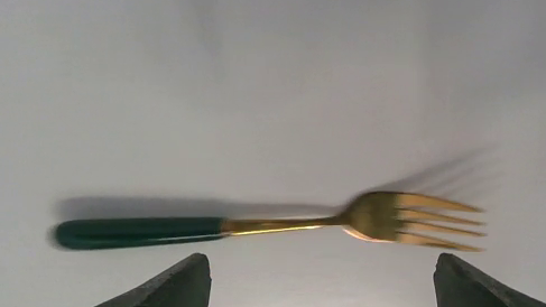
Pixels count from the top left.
Would the dark green handle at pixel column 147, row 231 appear on the right or left if this photo were shown unmirrored?
Left.
Would the dark green handle get closer to the centre if the camera's view shifted right?
No.
